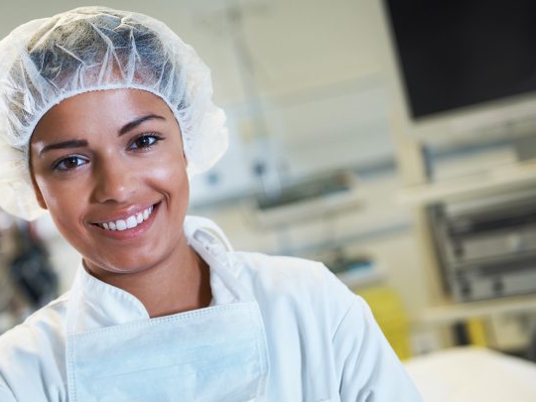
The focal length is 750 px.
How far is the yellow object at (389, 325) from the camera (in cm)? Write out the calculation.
Edges: (366, 288), (410, 357)
Real size ~ 31.7 cm
Size in pixels = sqrt((410 - 366)**2 + (357 - 288)**2) = 82 px
Distance = focal length * real size / size in pixels = 750 * 31.7 / 82 = 289.9 cm
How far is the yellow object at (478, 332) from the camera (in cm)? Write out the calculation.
Edges: (474, 317), (480, 347)
Real size ~ 10.3 cm
Size in pixels = sqrt((480 - 474)**2 + (347 - 317)**2) = 31 px
Distance = focal length * real size / size in pixels = 750 * 10.3 / 31 = 249.2 cm
